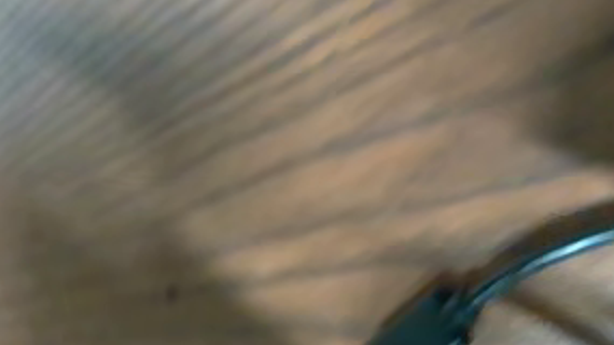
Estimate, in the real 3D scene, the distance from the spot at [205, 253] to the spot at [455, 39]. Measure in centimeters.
10.6 cm
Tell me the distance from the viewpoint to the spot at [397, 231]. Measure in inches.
6.5 in
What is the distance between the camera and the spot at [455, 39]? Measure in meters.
0.149 m
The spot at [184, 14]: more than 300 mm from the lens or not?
No
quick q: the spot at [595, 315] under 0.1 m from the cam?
No
